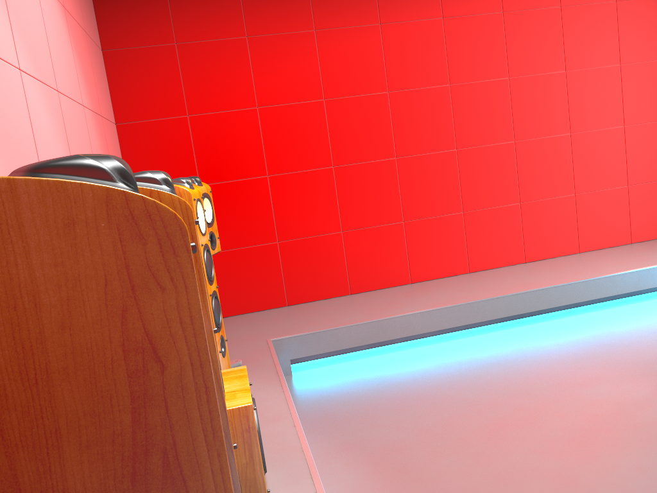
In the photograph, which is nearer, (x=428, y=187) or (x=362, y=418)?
(x=362, y=418)

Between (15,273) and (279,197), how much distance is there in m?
3.88

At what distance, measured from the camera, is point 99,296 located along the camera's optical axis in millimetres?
426

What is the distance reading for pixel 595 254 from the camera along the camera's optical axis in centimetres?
467

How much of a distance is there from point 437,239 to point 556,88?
1.56m

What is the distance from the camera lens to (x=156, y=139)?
13.2ft

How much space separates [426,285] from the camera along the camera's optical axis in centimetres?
441

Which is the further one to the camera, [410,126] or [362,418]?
[410,126]

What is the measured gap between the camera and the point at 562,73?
15.0 ft

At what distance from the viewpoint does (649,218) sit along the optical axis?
4891 millimetres

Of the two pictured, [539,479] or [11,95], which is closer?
[11,95]

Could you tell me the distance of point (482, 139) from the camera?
178 inches

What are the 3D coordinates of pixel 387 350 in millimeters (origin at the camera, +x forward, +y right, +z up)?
(3810, 393, -694)

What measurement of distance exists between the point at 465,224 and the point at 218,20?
241cm

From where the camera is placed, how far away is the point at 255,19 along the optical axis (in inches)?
160

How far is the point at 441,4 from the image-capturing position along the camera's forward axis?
4.33m

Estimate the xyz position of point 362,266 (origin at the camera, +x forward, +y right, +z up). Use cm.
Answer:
(444, 26, -16)

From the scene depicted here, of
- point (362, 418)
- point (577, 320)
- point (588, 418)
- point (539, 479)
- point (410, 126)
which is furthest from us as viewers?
point (410, 126)

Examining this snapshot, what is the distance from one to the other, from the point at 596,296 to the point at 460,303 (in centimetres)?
101

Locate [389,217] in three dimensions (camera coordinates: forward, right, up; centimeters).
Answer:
(443, 47, 23)

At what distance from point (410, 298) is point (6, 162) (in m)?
2.90

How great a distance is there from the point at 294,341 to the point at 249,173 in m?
1.34

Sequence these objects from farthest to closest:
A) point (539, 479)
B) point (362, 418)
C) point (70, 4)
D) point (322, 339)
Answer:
point (322, 339)
point (70, 4)
point (362, 418)
point (539, 479)
